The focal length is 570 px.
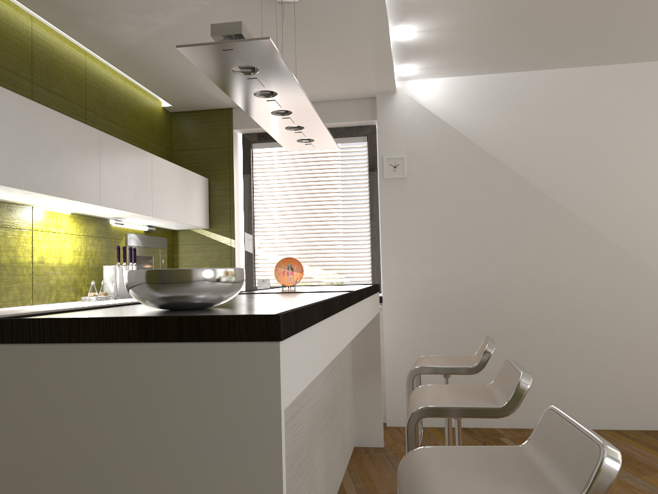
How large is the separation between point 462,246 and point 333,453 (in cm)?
206

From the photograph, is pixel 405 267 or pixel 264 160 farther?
pixel 264 160

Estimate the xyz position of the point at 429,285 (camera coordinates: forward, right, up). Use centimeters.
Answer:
(449, 79, -31)

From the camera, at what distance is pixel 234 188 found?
4896 millimetres

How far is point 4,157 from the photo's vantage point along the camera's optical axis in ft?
8.12

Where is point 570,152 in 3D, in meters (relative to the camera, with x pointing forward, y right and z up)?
(4.37, 1.85, 0.72)

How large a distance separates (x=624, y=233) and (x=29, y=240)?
403cm

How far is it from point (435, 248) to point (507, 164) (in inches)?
33.8

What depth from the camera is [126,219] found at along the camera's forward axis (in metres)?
3.99

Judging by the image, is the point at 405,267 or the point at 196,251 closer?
the point at 405,267

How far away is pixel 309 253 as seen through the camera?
16.3ft

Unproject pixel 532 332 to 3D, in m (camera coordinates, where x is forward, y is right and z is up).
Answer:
(4.36, 1.56, -0.66)

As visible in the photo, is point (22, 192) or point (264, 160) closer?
point (22, 192)

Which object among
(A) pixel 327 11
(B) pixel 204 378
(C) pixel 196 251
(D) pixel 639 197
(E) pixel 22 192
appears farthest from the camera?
(C) pixel 196 251

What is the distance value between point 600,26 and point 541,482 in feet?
11.0

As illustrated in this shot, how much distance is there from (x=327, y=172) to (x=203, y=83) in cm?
130

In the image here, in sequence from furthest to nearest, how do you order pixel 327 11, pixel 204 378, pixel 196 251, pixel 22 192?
pixel 196 251, pixel 327 11, pixel 22 192, pixel 204 378

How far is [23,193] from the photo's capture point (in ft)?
8.88

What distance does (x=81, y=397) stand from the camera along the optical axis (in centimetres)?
120

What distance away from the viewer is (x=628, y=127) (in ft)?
14.2

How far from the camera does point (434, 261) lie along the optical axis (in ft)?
14.8

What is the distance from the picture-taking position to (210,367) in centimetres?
116

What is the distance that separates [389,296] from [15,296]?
8.64ft
